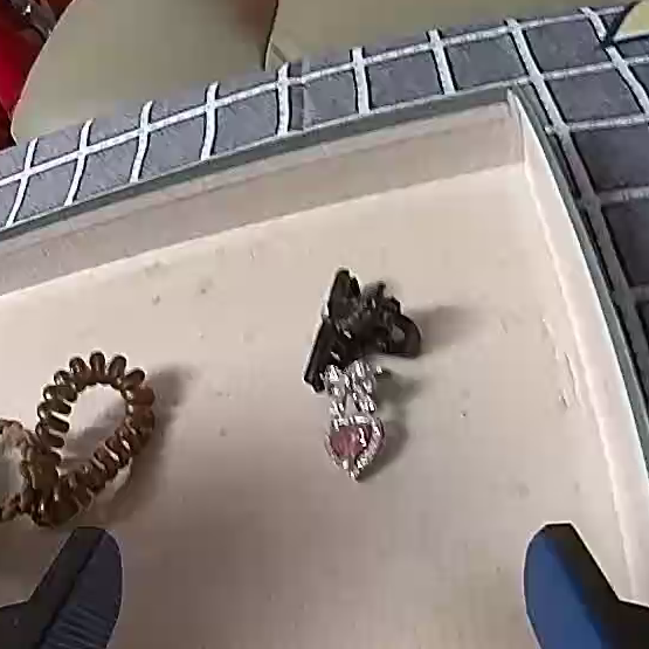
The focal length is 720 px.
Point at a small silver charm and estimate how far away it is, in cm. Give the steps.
Pixel: (354, 435)
Edges: (350, 363), (358, 480)
Size in the image = √((358 − 350)² + (480 − 363)²) = 117 px
Actual size ≈ 3.3 cm
Distance from the camera = focal length × actual size ÷ size in the image = 720 × 3.3 ÷ 117 = 20.3 cm
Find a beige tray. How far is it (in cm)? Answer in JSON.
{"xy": [316, 636], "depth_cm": 17.9}
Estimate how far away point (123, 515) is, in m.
0.218
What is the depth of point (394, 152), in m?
0.253
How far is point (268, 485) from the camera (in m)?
0.209
